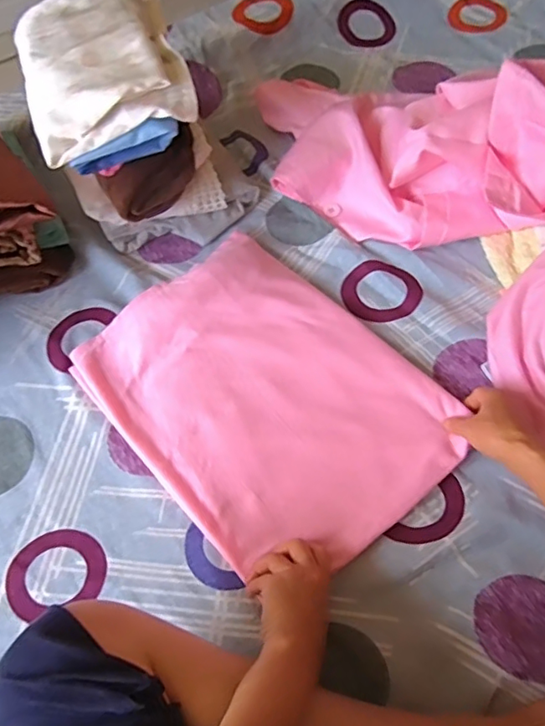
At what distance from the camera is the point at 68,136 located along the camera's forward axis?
567mm

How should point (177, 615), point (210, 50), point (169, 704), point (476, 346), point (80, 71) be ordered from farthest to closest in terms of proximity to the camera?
point (210, 50) > point (476, 346) > point (80, 71) > point (177, 615) > point (169, 704)

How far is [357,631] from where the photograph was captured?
19.47 inches

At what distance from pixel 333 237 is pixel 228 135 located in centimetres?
24.8

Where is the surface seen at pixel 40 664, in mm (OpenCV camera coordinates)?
(-150, 195, 347)

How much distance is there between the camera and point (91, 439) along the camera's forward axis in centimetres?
59.6

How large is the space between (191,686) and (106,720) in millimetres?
64

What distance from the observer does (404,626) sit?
1.641ft

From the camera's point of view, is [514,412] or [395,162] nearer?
[514,412]

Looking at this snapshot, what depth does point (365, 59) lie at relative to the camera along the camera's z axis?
0.866m

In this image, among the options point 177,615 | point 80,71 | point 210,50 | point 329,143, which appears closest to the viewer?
point 177,615

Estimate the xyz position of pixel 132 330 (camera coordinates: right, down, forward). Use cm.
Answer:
(-16.2, -3.8, 63.0)

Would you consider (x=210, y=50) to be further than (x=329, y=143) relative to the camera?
Yes

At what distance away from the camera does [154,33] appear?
0.590m

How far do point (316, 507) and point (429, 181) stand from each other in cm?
43.4

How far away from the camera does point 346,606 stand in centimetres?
50.7

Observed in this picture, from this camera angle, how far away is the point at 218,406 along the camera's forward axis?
59.5cm

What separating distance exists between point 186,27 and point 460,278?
0.569m

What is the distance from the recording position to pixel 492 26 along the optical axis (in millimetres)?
902

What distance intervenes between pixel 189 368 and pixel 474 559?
35.3 cm

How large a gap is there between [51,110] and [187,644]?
522mm

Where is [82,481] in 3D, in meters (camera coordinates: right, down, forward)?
(-0.202, 0.126, 0.574)

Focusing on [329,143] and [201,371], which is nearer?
[201,371]
